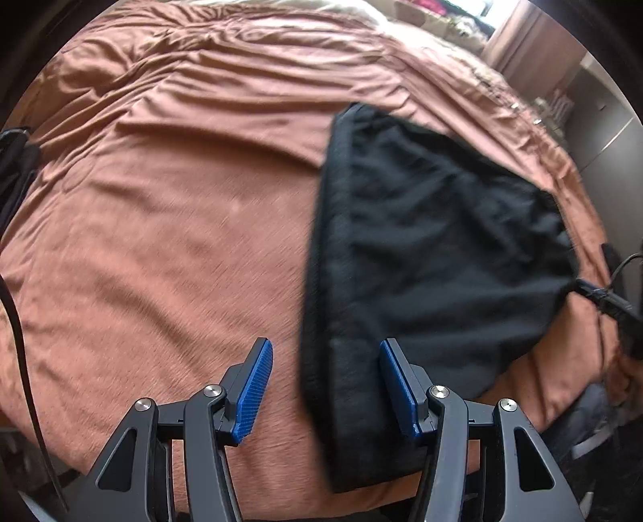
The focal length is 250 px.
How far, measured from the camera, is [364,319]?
134 millimetres

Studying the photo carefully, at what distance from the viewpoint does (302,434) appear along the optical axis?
119 mm

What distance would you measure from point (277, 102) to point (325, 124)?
0.201 feet

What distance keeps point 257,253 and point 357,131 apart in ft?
0.488

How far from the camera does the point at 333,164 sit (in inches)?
7.16

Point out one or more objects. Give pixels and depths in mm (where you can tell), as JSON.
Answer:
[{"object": "black pants", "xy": [422, 257], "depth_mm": 159}, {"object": "brown bedspread", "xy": [168, 192], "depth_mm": 157}, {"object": "black cable", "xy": [20, 341]}]

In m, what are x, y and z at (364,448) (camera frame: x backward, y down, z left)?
(-0.102, 0.086, -0.021)

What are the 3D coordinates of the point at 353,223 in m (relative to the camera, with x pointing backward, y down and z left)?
(-0.161, -0.036, -0.020)

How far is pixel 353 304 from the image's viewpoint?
0.449 feet

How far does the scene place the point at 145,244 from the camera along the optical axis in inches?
5.45

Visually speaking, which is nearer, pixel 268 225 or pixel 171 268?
pixel 171 268

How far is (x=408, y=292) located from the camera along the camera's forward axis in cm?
14.6

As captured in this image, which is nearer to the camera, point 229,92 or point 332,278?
point 332,278

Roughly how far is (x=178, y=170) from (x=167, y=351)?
0.468ft

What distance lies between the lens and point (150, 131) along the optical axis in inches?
6.86

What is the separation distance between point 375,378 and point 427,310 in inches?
2.10

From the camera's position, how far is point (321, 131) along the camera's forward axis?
0.213m
